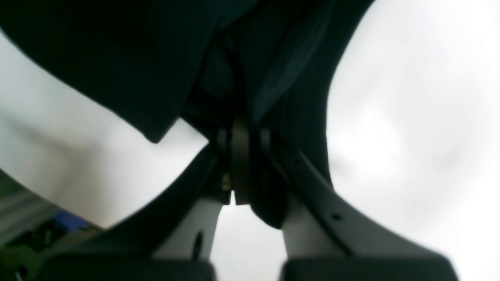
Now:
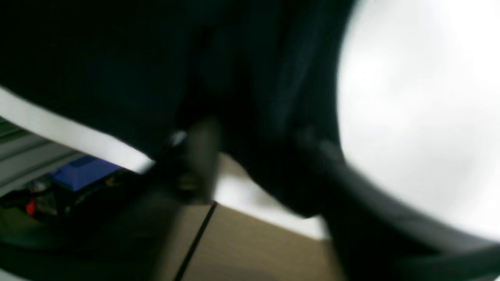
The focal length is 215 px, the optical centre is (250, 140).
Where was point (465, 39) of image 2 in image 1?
[419, 172]
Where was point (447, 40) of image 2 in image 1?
[406, 171]
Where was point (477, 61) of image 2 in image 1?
[428, 188]
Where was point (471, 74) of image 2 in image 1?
[424, 196]
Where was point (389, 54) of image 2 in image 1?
[364, 177]
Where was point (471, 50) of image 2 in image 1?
[424, 180]
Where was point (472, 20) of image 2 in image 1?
[425, 161]
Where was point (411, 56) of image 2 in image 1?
[381, 179]
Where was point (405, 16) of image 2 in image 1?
[377, 153]
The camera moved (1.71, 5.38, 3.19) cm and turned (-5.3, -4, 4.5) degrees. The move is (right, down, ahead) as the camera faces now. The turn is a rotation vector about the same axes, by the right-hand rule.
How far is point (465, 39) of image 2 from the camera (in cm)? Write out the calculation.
Same point in image 1: (419, 172)
Lens distortion: small
Corrected for the turn = (419, 172) rotated by (5.3, 4, -4.5) degrees = (445, 139)
Disparity in y = 139 - 39 = 100 px
Pixels from centre = 139 - 140 = -1 px
Depth = (focal length × move down - pixels from centre × move ahead) / disparity = (215 × 5.38 - (-1) × 3.19) / 100 = (1156.7 - (-3.19)) / 100 = 1159.89 / 100 = 11.6 cm
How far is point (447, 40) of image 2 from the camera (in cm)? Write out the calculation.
Same point in image 1: (406, 171)
Lens distortion: small
Corrected for the turn = (406, 171) rotated by (5.3, 4, -4.5) degrees = (430, 139)
Disparity in y = 139 - 40 = 99 px
Pixels from centre = 139 - 140 = -1 px
Depth = (focal length × move down - pixels from centre × move ahead) / disparity = (215 × 5.38 - (-1) × 3.19) / 99 = (1156.7 - (-3.19)) / 99 = 1159.89 / 99 = 11.7 cm
